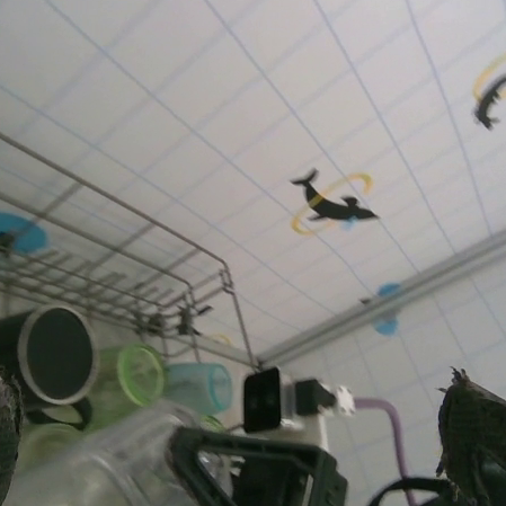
Query: Which way must the green cup at pixel (138, 372) move to reach the black mug, left or right?
Result: left
Query: With respect to the teal cup at pixel (200, 388), what is the relative position of the green cup at pixel (138, 372) along the camera's left/right, up/down and forward/back axes? I need it in cm. Use signs: + is right and down and forward.
Result: [-5.7, -3.3, -5.8]
Query: The teal cup at pixel (200, 388) stays put; to reach it, must the black mug move farther from the camera or closer to it?
Result: farther
